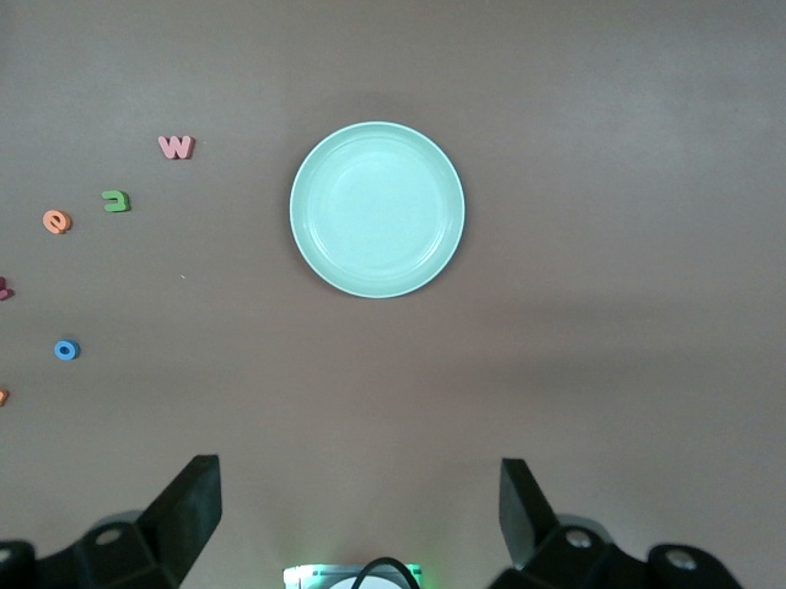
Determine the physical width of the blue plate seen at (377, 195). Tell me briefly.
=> The blue plate seen at (377, 195): about 7.8 inches.
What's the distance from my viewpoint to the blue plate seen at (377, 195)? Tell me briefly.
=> Maybe 21.8 inches.
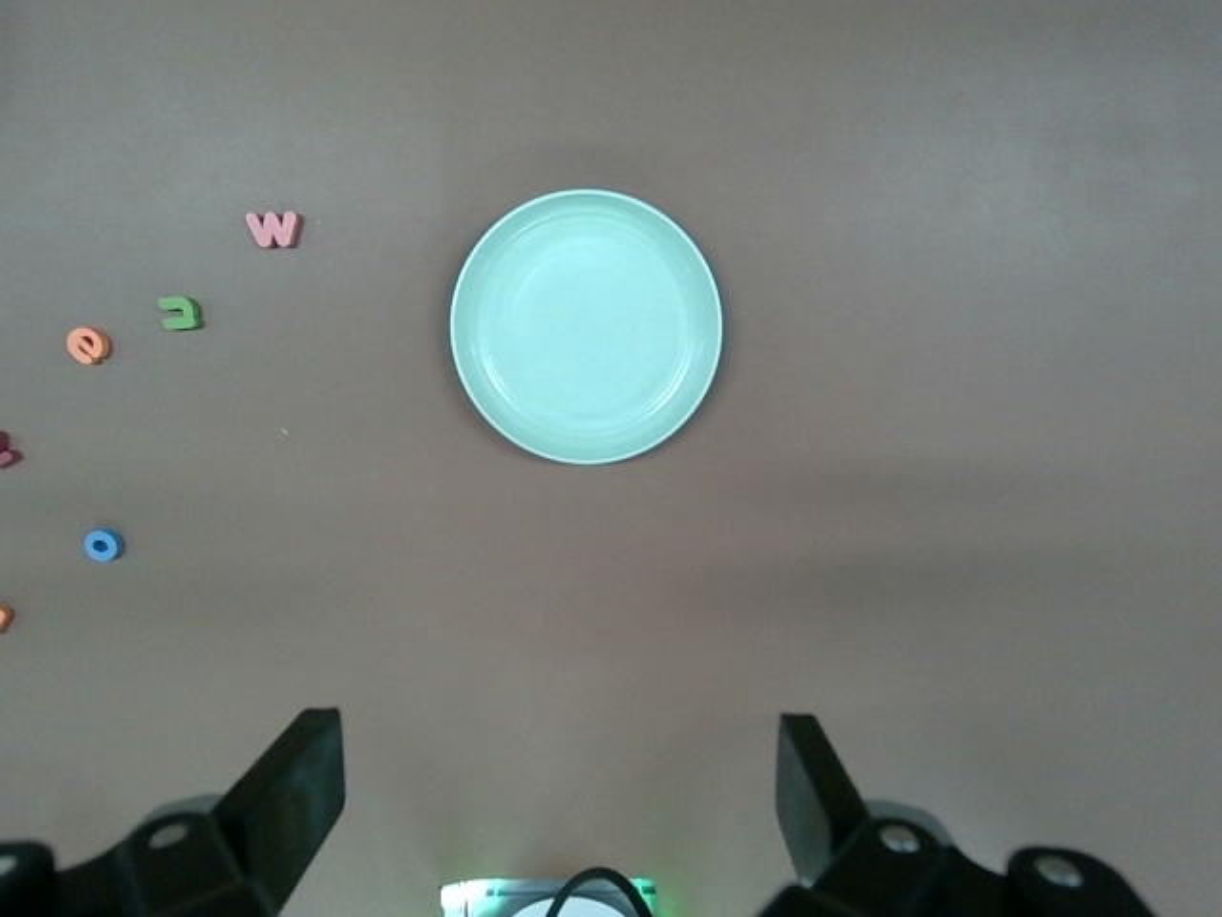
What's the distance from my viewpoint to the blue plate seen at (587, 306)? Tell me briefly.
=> Maybe 21.8 inches.
